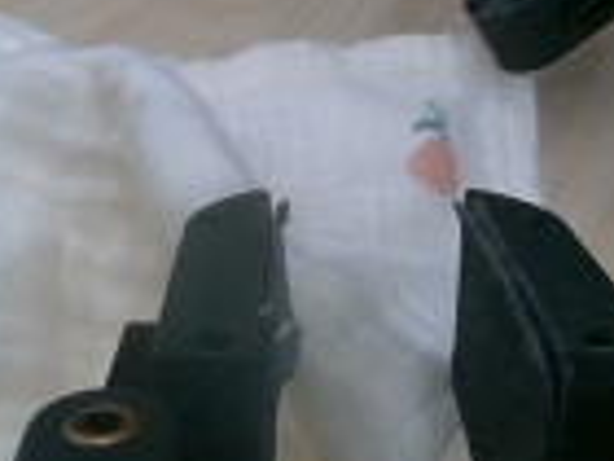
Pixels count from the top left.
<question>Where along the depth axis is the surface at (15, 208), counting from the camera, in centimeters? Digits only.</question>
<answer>17.3</answer>
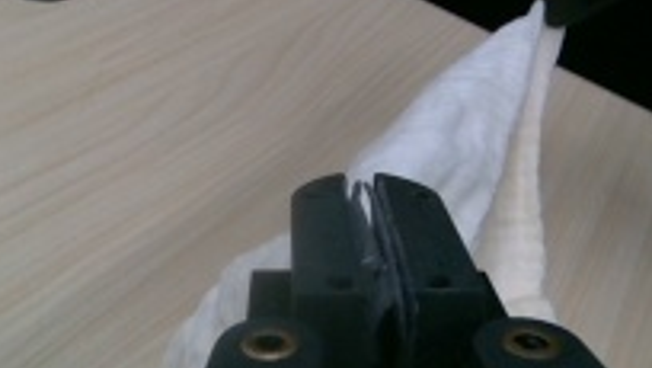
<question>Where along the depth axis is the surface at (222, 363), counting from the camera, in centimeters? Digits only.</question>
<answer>6.9</answer>
